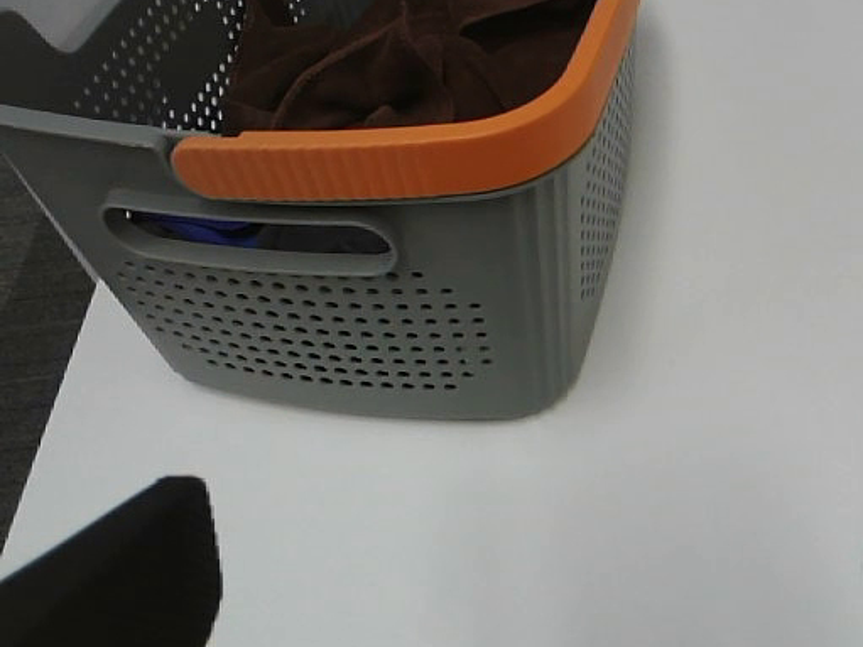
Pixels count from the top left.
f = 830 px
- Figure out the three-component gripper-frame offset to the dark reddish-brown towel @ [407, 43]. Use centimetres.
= left by 6.2, up by 4.6, forward by 35.5
